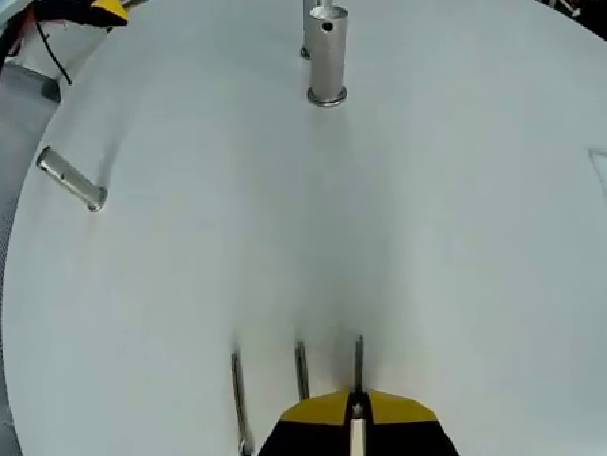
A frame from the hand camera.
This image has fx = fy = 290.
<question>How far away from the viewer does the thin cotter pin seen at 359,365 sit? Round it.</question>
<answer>5 inches or so.</answer>
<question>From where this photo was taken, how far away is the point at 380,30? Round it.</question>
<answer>Approximately 8 inches.</answer>
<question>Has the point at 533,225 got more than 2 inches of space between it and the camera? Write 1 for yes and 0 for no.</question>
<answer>1</answer>
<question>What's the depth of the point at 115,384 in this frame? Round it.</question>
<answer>Maybe 5 inches.</answer>
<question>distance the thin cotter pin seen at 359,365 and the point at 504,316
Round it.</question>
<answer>It's about 3 inches.</answer>
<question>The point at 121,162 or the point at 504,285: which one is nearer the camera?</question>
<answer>I'd say the point at 504,285.</answer>
